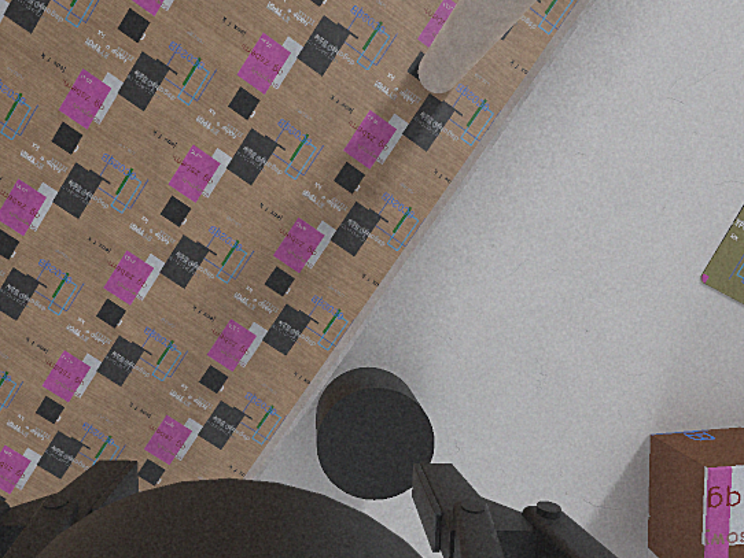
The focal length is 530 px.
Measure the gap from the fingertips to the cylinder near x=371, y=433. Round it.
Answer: The cylinder near x=371, y=433 is 10 centimetres away.
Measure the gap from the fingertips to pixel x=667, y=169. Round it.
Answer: Pixel x=667, y=169 is 23 centimetres away.
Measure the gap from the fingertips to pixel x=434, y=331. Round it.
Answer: Pixel x=434, y=331 is 14 centimetres away.
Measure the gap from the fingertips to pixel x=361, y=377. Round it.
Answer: Pixel x=361, y=377 is 11 centimetres away.
